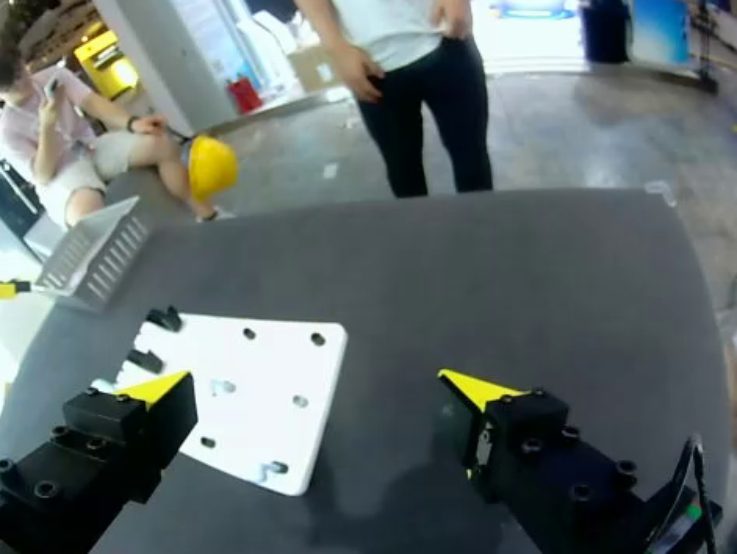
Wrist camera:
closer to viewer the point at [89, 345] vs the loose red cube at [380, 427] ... loose red cube not found
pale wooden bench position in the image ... can't see any pale wooden bench
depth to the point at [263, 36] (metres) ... 2.477
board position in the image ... [248, 390]
